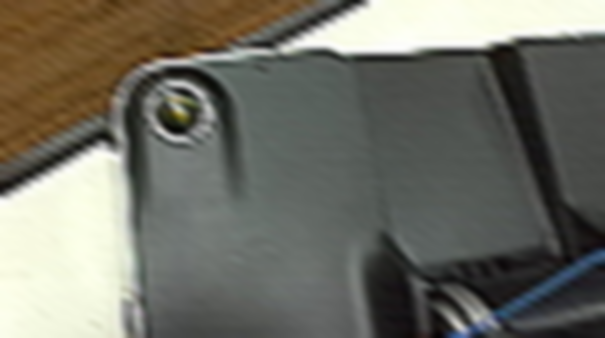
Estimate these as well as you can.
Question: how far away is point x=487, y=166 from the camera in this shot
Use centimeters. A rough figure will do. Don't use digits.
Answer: fifty-three centimetres

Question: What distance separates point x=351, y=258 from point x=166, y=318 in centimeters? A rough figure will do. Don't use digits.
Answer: seventeen centimetres

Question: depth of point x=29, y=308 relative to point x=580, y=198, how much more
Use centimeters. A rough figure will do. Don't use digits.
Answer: eleven centimetres

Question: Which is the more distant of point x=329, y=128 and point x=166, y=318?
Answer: point x=329, y=128

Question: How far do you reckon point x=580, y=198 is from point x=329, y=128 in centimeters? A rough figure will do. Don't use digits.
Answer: twenty-seven centimetres

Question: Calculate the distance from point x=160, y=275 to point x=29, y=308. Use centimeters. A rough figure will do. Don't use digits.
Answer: thirty-three centimetres

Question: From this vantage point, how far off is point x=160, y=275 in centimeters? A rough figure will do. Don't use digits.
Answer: forty-one centimetres

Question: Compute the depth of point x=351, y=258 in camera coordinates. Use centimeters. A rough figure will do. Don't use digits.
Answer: forty-four centimetres

